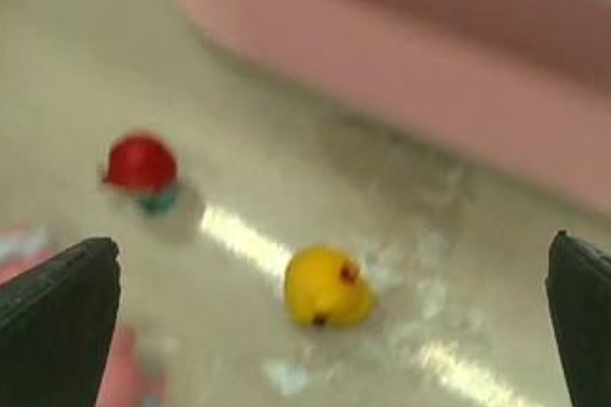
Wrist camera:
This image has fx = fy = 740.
Would you mind estimating how wide the small yellow toy at (329, 293) is? Measure in centimeters. A rough figure will do. Answer in a sentence.
=> From the image, the width of the small yellow toy at (329, 293) is estimated at 4 cm.
Depth reading at the red toy at (140, 170)? Measure in centimeters. A rough figure will do. Answer in a sentence.
=> The z-distance from the camera to the red toy at (140, 170) is 37 cm.
How far is it from the red toy at (140, 170) over to the small yellow toy at (329, 293)? Measure in centimeters. A rough figure will do. Answer in a sentence.
=> The distance of the red toy at (140, 170) from the small yellow toy at (329, 293) is about 12 cm.
